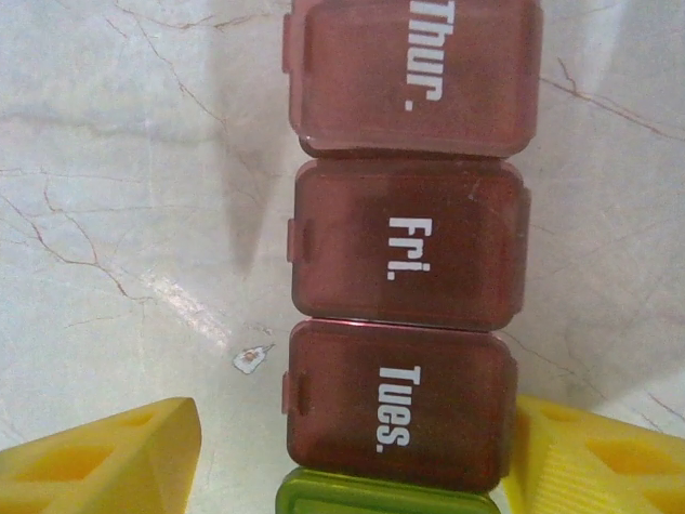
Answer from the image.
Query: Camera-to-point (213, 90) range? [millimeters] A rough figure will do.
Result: Approximately 100 millimetres.
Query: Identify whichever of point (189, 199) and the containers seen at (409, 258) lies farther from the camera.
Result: Point (189, 199).
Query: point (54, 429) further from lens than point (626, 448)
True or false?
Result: True.
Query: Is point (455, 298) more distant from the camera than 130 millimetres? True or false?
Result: False.
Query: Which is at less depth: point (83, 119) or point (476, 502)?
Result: Point (476, 502).
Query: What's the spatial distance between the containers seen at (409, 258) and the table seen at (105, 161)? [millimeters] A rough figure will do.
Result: Approximately 84 millimetres.
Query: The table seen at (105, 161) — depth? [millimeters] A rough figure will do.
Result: Approximately 107 millimetres.
